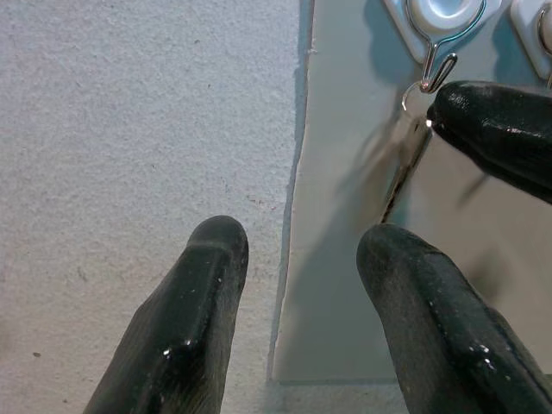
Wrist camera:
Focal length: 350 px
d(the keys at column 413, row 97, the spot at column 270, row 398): 6.9 inches.
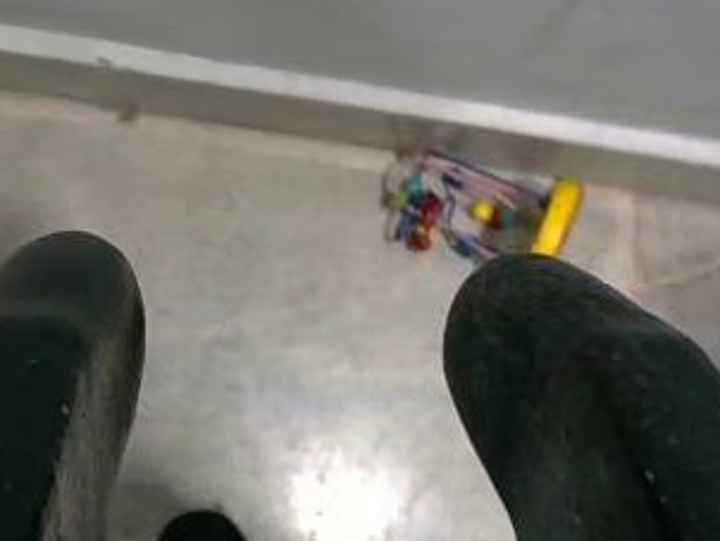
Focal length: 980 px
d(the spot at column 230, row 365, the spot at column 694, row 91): 13.4 inches.
